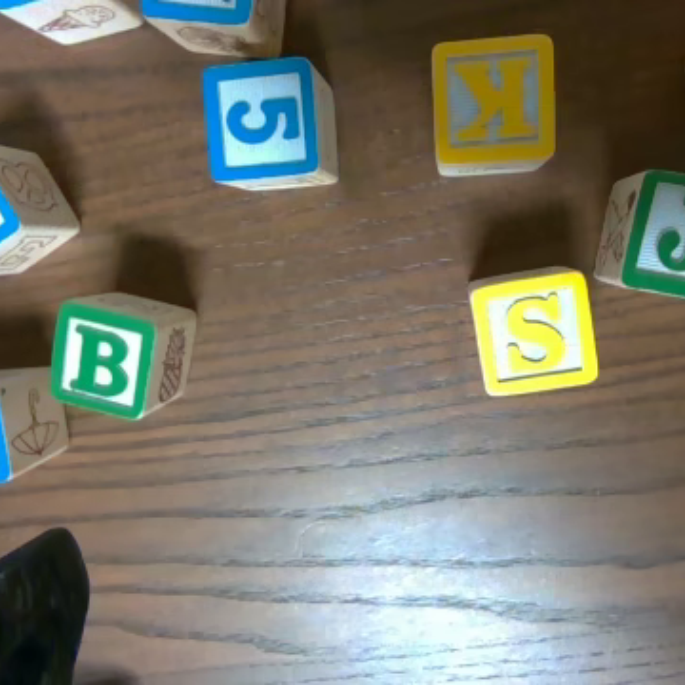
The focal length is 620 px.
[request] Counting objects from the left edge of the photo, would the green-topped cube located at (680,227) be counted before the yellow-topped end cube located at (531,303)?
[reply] No.
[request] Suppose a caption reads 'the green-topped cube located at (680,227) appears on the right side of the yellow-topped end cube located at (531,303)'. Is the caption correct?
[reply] Yes.
